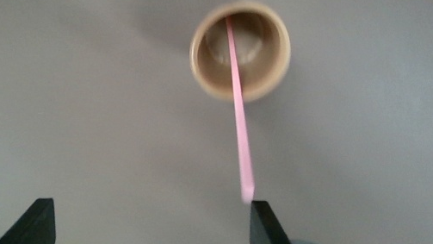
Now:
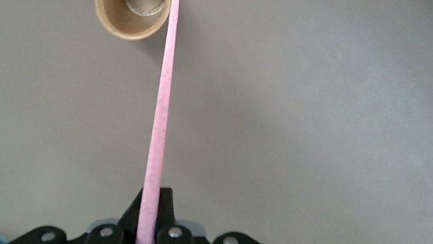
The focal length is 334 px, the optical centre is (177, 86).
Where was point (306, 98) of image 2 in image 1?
[423, 148]
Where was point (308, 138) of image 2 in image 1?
[430, 197]
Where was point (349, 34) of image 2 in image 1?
out of view
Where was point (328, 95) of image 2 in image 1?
out of view
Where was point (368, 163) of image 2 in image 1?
out of view
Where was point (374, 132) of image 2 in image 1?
out of view
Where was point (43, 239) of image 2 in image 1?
on the gripper
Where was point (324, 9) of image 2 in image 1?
out of view
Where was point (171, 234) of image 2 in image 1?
on the gripper
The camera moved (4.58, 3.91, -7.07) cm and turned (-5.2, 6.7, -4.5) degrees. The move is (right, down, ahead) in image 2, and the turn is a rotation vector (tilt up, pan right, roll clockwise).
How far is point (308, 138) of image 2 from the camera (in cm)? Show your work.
Match in image 1: (430, 197)
Lens distortion: small
Corrected for the turn = (430, 197) rotated by (5.2, -6.7, 4.5) degrees = (361, 173)
Disparity in x = 361 - 308 = 53 px
Pixels from centre = 361 - 177 = 184 px
Depth = (focal length * move right - pixels from centre * move ahead) / disparity = (334 * 4.58 - 184 * (-7.07)) / 53 = (1529.72 - (-1300.88)) / 53 = 2830.6 / 53 = 53.4 cm
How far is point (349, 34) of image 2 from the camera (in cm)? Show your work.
Match in image 1: out of view, so can't triangulate
Estimated depth ~ 46.8 cm
